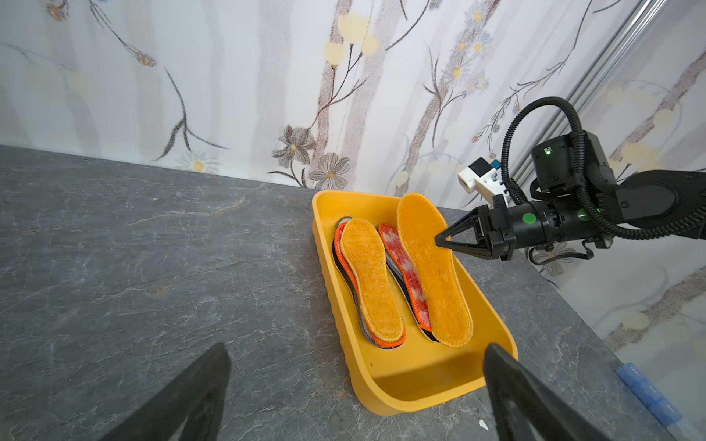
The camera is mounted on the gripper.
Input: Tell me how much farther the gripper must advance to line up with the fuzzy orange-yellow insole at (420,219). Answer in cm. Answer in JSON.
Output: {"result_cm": 31.2}
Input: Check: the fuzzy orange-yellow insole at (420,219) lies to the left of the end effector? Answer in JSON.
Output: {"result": false}
